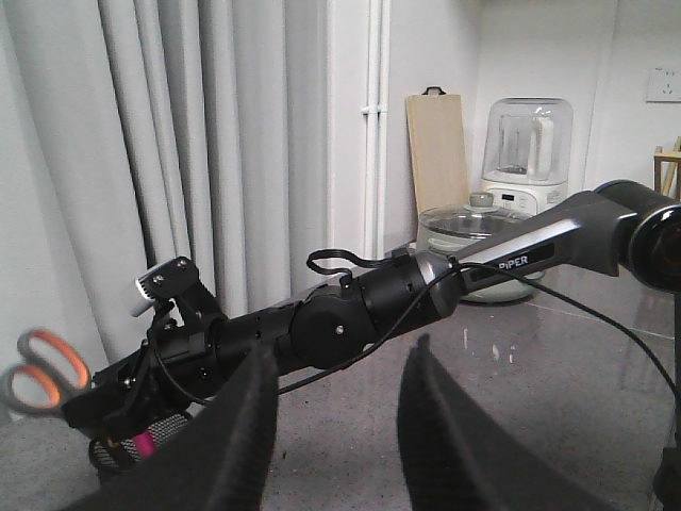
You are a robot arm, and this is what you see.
How far into the scene is the surface at column 87, row 122, counting from the camera (cm)?
Answer: 67.2 cm
How far into the scene is the surface at column 102, row 364, counting from the camera (cm)?
Answer: 71.3 cm
How far into the scene is the surface at column 317, row 126, counting from the camera (cm)?
Answer: 101.8 cm
How far into the scene is the surface at column 387, row 247, counting from the camera (cm)?
Answer: 128.5 cm
How far into the scene is the surface at column 229, row 482, counting from the camera (cm)?
Answer: 8.0 cm
How far into the scene is the surface at column 210, row 475, counting from the camera (cm)?
Answer: 7.4 cm
Estimate how far the surface at column 210, row 475 lies from the surface at column 452, row 148 in the physical scene. Measure in cm.
Answer: 141.6 cm
What distance separates the surface at column 452, row 148 from the camera (cm)?
Answer: 142.8 cm
